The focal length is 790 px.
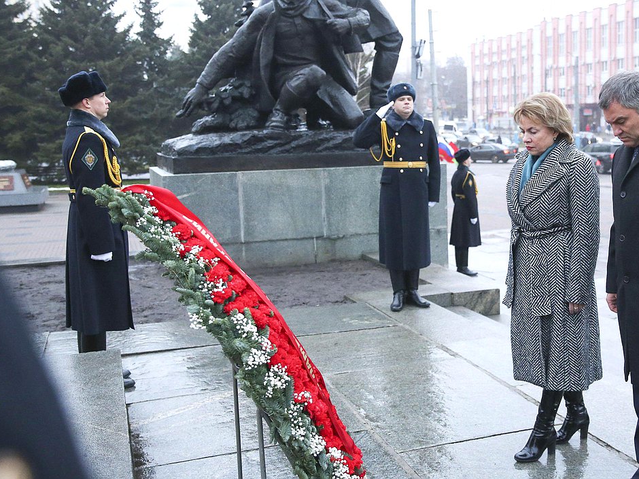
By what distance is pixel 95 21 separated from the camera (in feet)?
105

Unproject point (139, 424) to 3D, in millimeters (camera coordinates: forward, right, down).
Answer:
(4326, -973, 1005)

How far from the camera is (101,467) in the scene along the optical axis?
3.18m

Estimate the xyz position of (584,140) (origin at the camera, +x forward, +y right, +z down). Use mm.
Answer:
(45164, 15229, -5710)

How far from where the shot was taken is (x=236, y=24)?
10242 mm

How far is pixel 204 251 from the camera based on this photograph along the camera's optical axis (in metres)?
2.87

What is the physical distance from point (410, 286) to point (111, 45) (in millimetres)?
28359

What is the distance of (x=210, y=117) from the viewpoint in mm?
9719

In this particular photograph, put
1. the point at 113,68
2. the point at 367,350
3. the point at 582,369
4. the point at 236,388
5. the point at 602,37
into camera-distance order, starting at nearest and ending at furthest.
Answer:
the point at 236,388 → the point at 582,369 → the point at 367,350 → the point at 113,68 → the point at 602,37

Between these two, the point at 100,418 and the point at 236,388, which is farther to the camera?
the point at 100,418

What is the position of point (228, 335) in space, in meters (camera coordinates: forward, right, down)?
(2.72, -0.31, 0.33)

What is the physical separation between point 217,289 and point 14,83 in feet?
101

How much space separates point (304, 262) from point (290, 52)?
97.7 inches

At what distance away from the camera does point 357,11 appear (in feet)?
29.5

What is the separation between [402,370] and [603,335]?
2796 millimetres

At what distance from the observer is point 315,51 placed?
9.47 metres

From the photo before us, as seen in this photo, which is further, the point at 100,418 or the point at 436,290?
the point at 436,290

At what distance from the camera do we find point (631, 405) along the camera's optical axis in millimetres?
4461

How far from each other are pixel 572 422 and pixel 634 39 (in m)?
70.2

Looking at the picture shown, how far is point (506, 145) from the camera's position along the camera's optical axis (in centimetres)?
4683

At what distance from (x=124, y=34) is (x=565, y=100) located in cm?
5395

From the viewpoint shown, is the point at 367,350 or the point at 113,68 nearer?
the point at 367,350

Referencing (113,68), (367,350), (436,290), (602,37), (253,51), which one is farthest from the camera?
(602,37)
